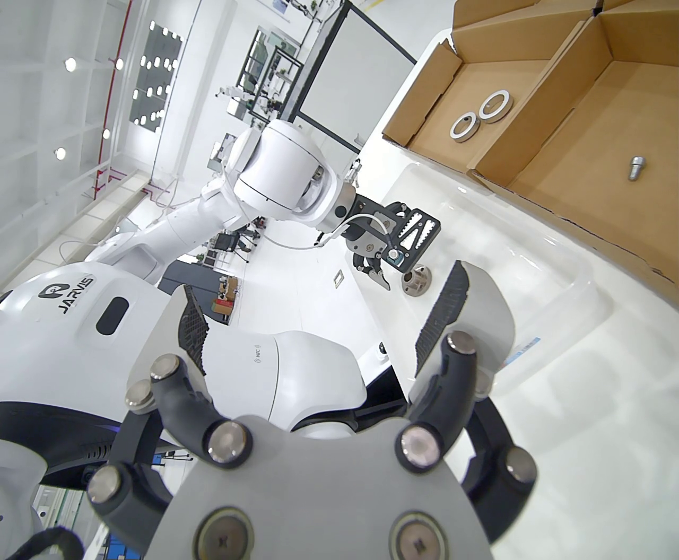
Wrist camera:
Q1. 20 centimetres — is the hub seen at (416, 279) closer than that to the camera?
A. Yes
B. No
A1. B

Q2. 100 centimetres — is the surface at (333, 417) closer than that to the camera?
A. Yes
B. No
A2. A

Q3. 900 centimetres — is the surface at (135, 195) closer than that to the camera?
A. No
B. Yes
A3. B

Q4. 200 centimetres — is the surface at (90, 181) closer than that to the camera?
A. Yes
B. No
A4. B

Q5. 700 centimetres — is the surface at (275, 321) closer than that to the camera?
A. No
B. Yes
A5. B

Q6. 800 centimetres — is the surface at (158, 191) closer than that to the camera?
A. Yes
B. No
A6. A

